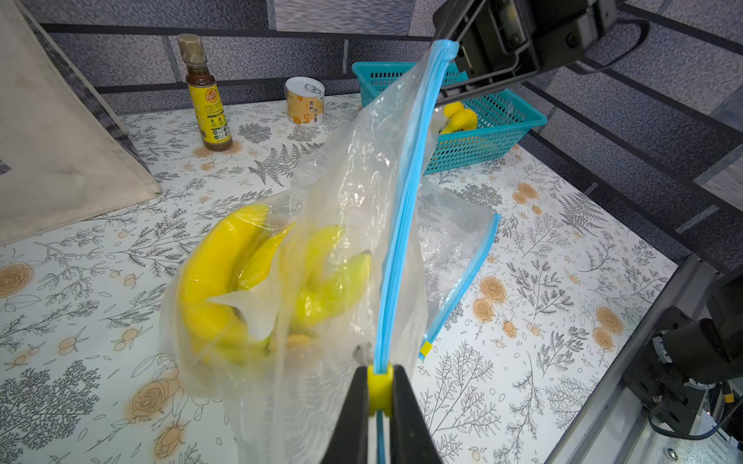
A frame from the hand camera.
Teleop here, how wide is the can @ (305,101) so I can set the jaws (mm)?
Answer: 72
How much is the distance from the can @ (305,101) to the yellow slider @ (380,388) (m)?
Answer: 0.520
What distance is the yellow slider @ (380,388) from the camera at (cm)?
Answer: 8.1
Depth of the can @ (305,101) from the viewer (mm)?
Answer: 499
